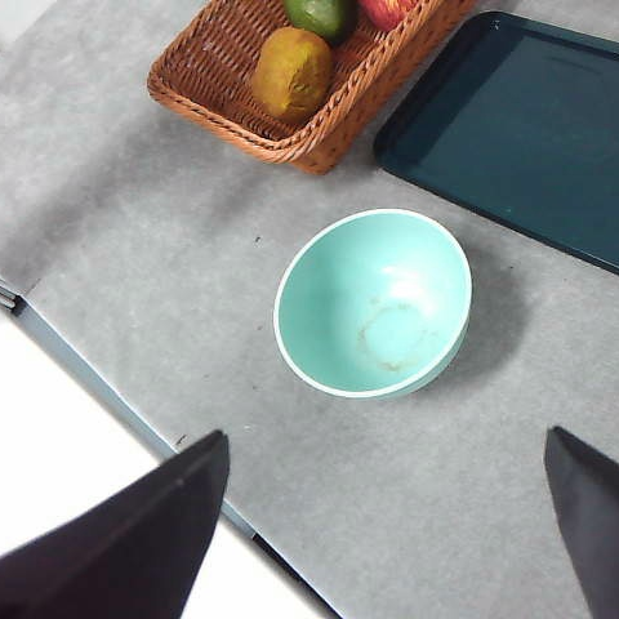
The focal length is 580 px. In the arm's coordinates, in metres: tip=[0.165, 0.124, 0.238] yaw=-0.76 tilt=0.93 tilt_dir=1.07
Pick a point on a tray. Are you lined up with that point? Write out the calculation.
Tray: pixel (583, 147)
Going straight down, the gripper lands at: (520, 562)
Offset right in the picture: about 0.071 m
Offset up in the picture: about 0.255 m
Picture right, in the arm's axes = (cos(yaw), sin(yaw)) = (cos(-0.76), sin(-0.76)) = (0.725, -0.689)
Picture up, in the arm's axes = (-sin(yaw), cos(yaw)) = (0.689, 0.725)
Move = offset right * picture right + offset up * picture up = 0.071 * (0.725, -0.689) + 0.255 * (0.689, 0.725) = (0.227, 0.136) m
New position = tip + move = (0.165, 0.124) + (0.227, 0.136) = (0.392, 0.260) m
Length of the move = sqrt(0.227^2 + 0.136^2) = 0.265 m
Lined up (within 0.02 m)? 0.265 >= 0.02, so no
